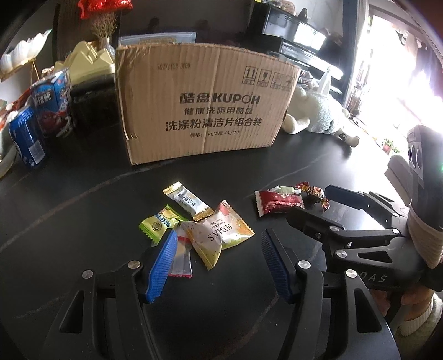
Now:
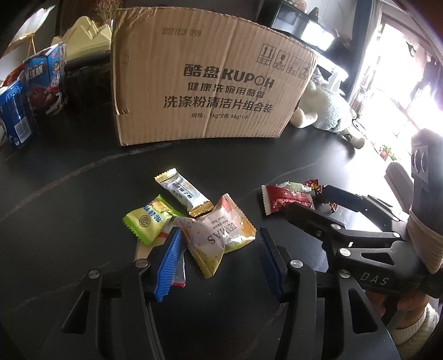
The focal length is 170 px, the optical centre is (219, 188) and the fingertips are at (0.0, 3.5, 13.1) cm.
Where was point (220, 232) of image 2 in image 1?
[217, 231]
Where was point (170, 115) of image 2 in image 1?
[172, 136]
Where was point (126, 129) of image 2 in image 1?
[136, 151]
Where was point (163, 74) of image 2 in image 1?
[163, 104]
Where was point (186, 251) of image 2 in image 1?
[191, 249]
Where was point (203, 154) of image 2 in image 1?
[203, 167]
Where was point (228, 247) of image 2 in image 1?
[225, 243]
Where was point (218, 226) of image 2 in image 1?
[216, 226]
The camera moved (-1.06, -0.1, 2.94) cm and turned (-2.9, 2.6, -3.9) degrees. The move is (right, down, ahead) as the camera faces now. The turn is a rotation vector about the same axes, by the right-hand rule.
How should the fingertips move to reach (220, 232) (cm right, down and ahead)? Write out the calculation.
Match in image 1: (217, 231)
Lens distortion: small
Corrected for the turn = (217, 231) rotated by (2.9, -2.6, 3.9) degrees = (207, 222)
Disparity in x = 207 - 220 = -13 px
Pixels from centre = 207 - 219 = -12 px
Depth = (focal length * move right - pixels from centre * move ahead) / disparity = (170 * (-1.06) - (-12) * 2.94) / (-13) = (-180.2 - (-35.28)) / (-13) = -144.92 / (-13) = 11.1 cm
Right of the camera = (x - centre x) * depth / focal length = (220 - 219) * 11.1 / 170 = 0.1 cm
Down from the camera = (y - centre y) * depth / focal length = (232 - 188) * 11.1 / 170 = 2.9 cm
From the fingertips = (right, down, depth) - fingertips = (0.1, 2.9, 11.1) - (0.0, 3.5, 13.1) = (0.1, -0.6, -2.0) cm
Between the fingers? yes
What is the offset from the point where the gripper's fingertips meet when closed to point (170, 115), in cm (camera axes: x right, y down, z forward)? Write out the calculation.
Match in image 1: (172, 136)
Lens distortion: small
Corrected for the turn = (172, 136) rotated by (2.9, -2.6, 3.9) degrees = (167, 122)
Disparity in y = 122 - 115 = 7 px, too small to triangulate
Estimated depth: about 15.8 cm
Right of the camera: about -5.0 cm
Down from the camera: about -7.5 cm
From the fingertips = (right, down, depth) - fingertips = (-5.0, -7.5, 15.8) - (0.0, 3.5, 13.1) = (-5.0, -11.0, 2.7) cm
Between the fingers? no
